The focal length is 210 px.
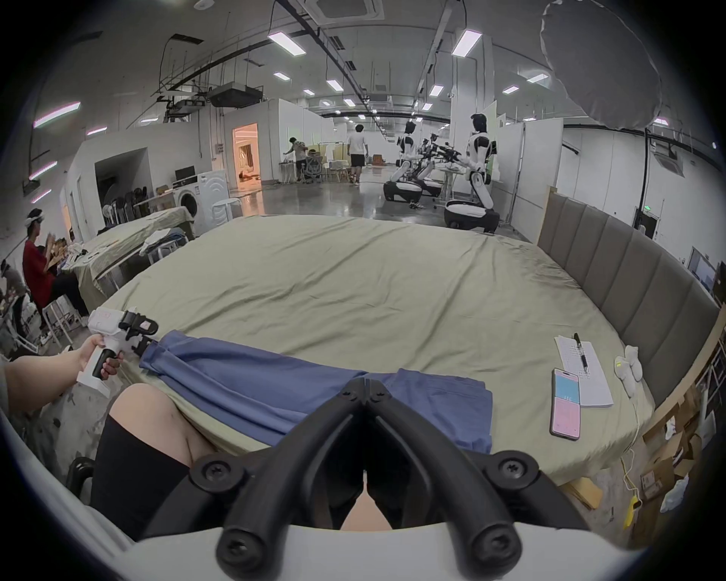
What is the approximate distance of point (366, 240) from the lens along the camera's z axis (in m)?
0.870

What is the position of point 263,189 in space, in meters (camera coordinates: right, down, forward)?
(-3.076, -3.134, 5.768)

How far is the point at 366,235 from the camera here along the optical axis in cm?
93.4

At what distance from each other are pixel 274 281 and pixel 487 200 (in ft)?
8.918

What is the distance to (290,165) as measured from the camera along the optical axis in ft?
20.457

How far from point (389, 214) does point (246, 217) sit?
2.315 metres

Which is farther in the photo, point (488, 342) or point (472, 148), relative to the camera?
point (472, 148)

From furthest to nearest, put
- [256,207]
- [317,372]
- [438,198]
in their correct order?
[438,198] → [256,207] → [317,372]

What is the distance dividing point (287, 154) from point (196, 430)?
26.470ft

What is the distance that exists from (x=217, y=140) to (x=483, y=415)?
9087mm

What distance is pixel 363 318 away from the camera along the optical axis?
478 millimetres

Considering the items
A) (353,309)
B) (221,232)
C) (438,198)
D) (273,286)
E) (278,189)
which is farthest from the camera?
(278,189)

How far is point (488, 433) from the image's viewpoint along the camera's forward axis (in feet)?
0.778

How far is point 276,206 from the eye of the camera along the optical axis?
3.708 metres

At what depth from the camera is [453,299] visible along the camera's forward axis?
21.50 inches

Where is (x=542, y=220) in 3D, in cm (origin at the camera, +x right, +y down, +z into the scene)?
(106.0, -41.5, 93.3)

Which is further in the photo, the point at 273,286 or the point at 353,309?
the point at 273,286

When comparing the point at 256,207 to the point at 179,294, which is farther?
the point at 256,207

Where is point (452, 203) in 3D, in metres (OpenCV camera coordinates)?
(1.196, -1.161, 2.570)

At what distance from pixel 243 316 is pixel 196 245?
0.767 m

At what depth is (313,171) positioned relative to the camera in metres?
6.197

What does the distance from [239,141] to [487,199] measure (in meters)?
8.234

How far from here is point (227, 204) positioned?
2000 mm
